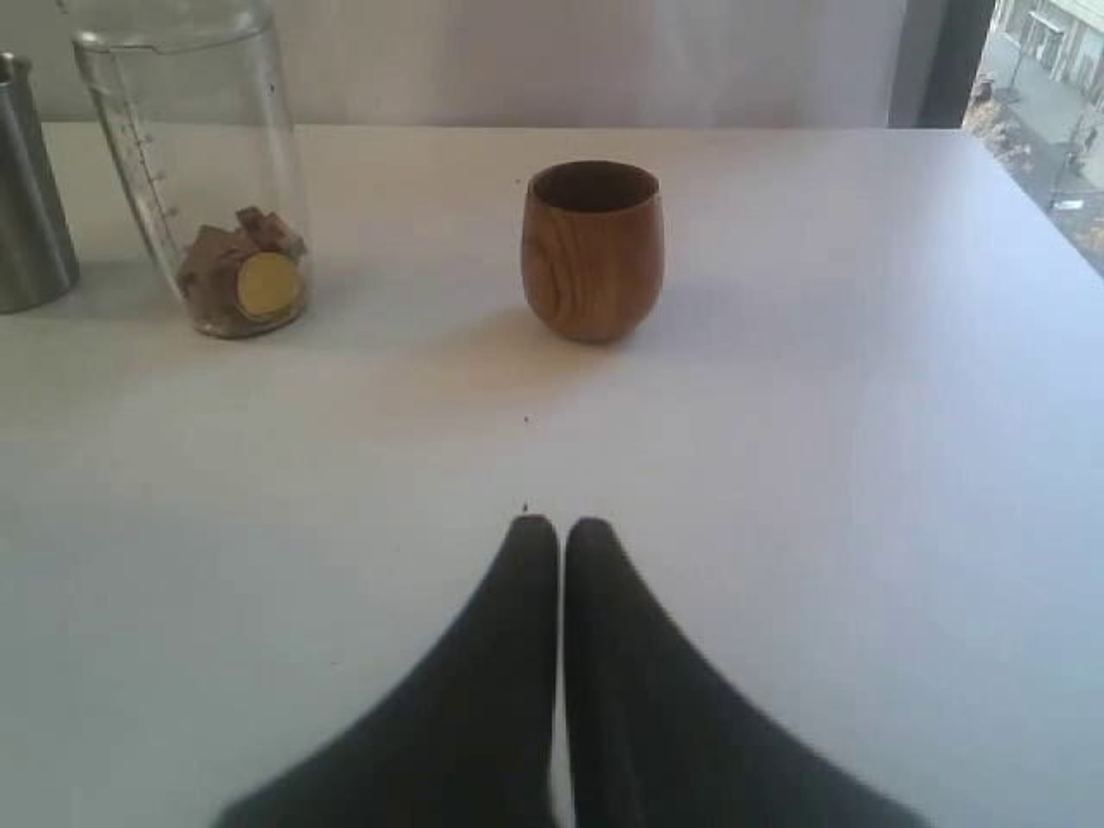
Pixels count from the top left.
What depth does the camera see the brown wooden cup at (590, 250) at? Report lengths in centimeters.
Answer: 40.8 cm.
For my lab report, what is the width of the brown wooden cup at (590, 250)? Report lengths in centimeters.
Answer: 7.3 cm.
